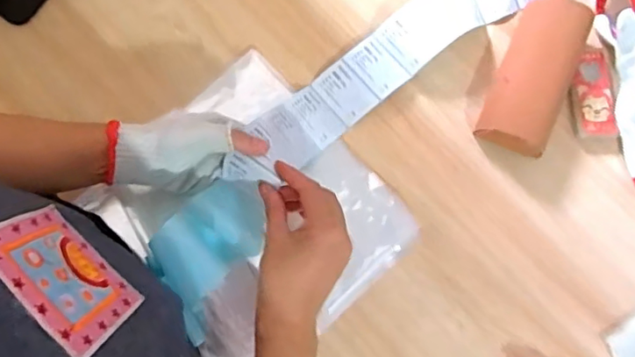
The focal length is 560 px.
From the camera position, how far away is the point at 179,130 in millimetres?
451

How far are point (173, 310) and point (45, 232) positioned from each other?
9.8 cm

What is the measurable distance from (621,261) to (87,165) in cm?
50.3

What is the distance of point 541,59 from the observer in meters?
0.568

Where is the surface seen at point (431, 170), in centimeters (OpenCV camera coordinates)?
(10.8, -0.9, 56.4)

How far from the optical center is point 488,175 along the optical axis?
571mm

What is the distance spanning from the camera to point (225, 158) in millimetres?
486

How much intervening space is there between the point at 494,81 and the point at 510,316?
22.7 centimetres

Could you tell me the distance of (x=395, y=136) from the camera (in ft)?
1.851

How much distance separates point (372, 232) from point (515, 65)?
21.8 centimetres

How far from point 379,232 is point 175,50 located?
27.1 centimetres

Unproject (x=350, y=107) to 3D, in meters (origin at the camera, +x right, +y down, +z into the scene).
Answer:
(0.031, -0.071, 0.563)

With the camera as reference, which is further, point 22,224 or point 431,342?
point 431,342

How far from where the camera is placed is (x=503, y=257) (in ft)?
1.847

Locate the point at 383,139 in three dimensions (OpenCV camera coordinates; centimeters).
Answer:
(6.3, -3.9, 56.1)

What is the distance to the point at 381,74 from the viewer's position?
56.6 cm

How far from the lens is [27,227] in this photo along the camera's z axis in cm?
28.4

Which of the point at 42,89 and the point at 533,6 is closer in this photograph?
the point at 42,89

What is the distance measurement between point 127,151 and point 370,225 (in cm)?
23.7

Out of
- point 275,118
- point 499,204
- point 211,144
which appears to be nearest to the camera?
point 211,144

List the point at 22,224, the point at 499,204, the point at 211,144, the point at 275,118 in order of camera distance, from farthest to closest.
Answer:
the point at 499,204 → the point at 275,118 → the point at 211,144 → the point at 22,224

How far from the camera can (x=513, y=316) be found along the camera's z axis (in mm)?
559

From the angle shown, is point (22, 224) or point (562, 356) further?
point (562, 356)
